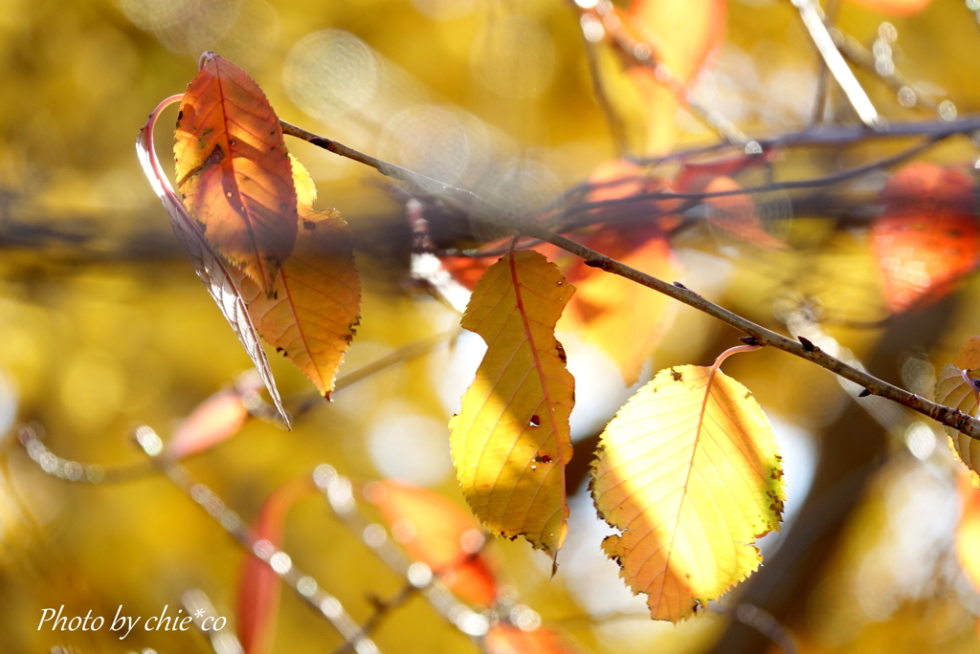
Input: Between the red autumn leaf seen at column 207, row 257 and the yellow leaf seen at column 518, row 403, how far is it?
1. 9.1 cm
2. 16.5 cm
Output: 1.
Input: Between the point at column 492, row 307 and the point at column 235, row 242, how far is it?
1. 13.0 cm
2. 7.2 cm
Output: 2.
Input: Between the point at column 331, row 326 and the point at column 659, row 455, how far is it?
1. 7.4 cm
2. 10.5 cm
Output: 2.
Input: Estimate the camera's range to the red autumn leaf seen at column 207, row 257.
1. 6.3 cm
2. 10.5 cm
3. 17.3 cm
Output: 3.
